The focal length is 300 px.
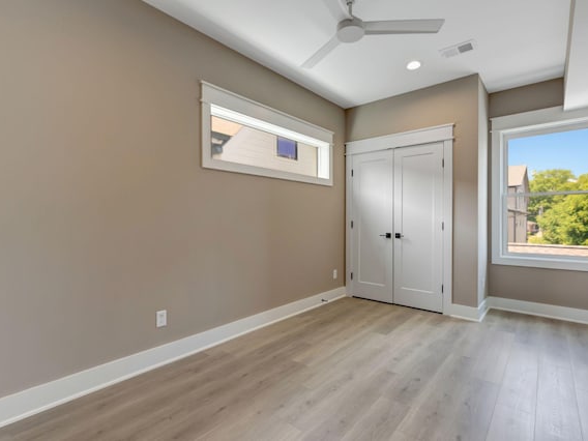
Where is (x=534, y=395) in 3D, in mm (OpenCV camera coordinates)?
(1620, 1179, 1971)

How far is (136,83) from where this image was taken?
2.39 metres

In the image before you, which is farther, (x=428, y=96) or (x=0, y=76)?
(x=428, y=96)

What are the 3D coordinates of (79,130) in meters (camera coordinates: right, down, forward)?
(-1.46, -0.61, 2.10)

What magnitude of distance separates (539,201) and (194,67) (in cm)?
426

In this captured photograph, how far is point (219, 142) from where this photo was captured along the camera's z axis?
304cm

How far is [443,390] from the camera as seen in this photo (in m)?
2.05

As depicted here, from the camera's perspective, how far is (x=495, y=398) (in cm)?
196

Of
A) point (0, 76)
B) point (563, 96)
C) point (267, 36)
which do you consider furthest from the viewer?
point (563, 96)

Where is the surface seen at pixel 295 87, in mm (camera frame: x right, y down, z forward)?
(26, -1674, 3796)

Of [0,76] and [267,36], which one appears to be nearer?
[0,76]

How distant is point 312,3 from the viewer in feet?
7.84

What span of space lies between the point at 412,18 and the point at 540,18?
107 centimetres

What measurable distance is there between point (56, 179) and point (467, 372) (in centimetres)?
325

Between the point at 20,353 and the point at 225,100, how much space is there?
2449mm

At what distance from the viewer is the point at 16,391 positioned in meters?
1.87

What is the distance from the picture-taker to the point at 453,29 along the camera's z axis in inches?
105

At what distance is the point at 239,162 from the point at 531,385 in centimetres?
313

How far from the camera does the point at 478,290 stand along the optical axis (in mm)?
3496

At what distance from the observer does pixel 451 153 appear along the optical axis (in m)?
3.64

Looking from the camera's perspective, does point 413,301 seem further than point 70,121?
Yes

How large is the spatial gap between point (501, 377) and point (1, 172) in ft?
11.8

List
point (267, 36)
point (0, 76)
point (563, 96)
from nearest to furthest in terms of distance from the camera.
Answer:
point (0, 76), point (267, 36), point (563, 96)
